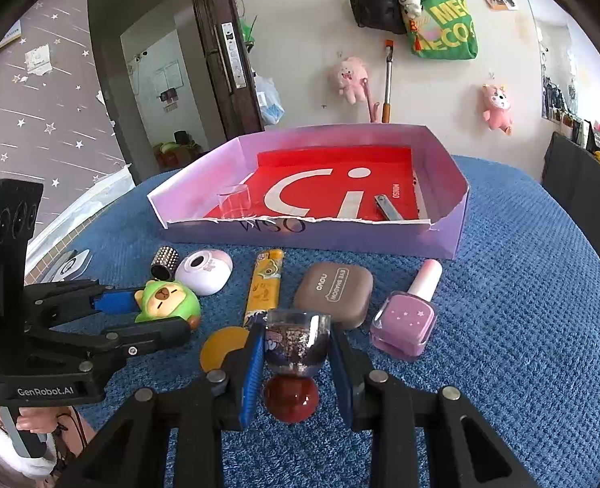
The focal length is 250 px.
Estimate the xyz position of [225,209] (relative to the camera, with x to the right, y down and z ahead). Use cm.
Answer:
(-8.9, -4.2, 28.7)

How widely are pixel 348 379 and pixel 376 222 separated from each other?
0.121 m

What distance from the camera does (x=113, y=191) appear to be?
62.6cm

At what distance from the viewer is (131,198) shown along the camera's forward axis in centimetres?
50.9

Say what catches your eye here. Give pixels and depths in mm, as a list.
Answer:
- red round cap (291, 399): 88 mm
- pink nail polish (407, 316): 126 mm

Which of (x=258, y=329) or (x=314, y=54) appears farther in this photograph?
(x=314, y=54)

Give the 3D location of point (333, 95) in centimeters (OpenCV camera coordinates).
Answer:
(17.1, -75.2, 108.1)

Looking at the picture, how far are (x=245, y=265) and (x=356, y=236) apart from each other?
0.099m

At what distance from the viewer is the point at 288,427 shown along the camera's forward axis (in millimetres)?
102

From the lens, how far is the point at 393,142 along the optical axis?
12.71 inches

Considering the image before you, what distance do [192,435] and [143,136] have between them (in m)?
2.546

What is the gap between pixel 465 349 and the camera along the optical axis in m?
0.115

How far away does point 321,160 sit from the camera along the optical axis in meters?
0.372

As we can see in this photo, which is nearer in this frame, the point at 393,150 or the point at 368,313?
the point at 368,313

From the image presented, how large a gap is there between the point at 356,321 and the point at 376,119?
45.17 inches

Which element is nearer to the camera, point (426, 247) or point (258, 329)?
point (258, 329)

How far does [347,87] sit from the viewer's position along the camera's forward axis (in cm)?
95.1

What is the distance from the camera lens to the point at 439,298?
151 millimetres
